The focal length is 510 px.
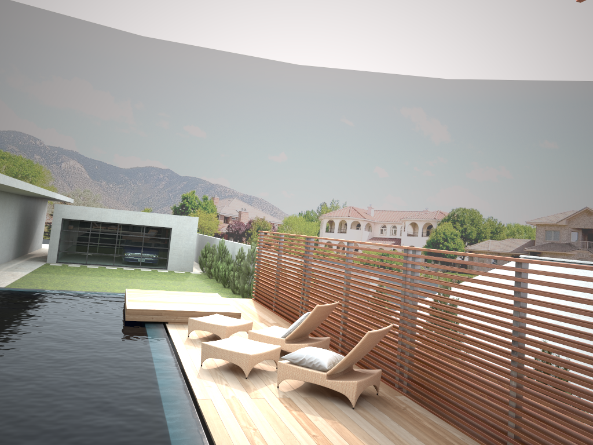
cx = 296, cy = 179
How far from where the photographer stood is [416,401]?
5778 millimetres

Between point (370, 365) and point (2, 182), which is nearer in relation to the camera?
point (370, 365)

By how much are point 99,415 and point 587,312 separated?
13.8 ft

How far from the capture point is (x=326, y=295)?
856 cm

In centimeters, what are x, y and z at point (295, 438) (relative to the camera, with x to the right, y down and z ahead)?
(-1, 227, 449)

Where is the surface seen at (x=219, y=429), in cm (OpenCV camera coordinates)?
(-68, 221, 453)

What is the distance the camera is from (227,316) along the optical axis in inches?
365

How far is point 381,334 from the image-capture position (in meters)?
5.77

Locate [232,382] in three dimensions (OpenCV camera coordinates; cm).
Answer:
(-74, 235, 593)

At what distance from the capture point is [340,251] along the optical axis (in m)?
8.21

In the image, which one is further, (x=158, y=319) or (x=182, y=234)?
(x=182, y=234)

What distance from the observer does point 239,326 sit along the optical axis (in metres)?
8.00

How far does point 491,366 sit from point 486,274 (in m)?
0.84

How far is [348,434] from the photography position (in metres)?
4.70

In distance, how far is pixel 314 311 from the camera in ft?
23.1

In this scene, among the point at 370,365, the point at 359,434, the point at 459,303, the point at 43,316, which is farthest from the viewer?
the point at 43,316

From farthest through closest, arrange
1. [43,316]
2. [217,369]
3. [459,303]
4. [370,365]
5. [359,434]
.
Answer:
[43,316]
[370,365]
[217,369]
[459,303]
[359,434]

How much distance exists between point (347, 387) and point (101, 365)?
2983 mm

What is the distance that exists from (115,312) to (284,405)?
540 centimetres

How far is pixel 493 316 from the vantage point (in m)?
12.3

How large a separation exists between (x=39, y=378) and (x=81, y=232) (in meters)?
20.6

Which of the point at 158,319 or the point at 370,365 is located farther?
the point at 158,319

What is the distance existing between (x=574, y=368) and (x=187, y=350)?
5.05 m
